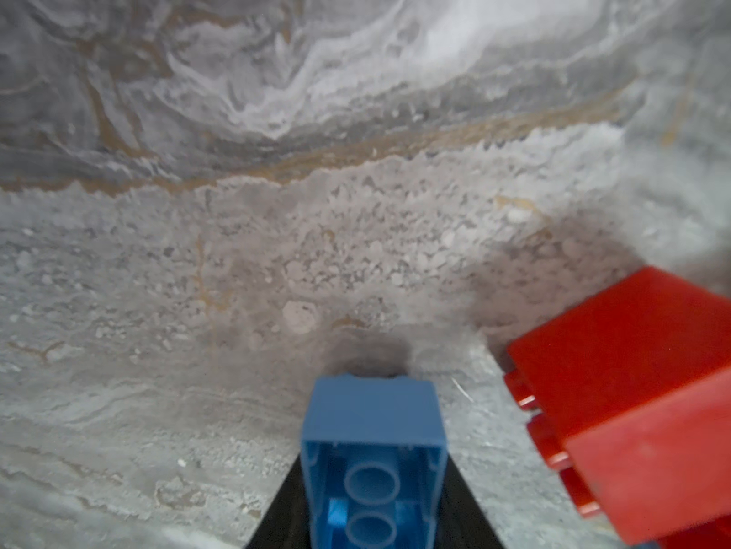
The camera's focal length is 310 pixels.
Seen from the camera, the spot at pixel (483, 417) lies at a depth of 3.6 inches.
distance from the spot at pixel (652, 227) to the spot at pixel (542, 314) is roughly 1.2 inches
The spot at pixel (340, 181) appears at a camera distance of 2.9 inches.
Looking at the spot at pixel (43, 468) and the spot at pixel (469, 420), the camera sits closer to the spot at pixel (469, 420).
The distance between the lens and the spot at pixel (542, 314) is 3.1 inches.
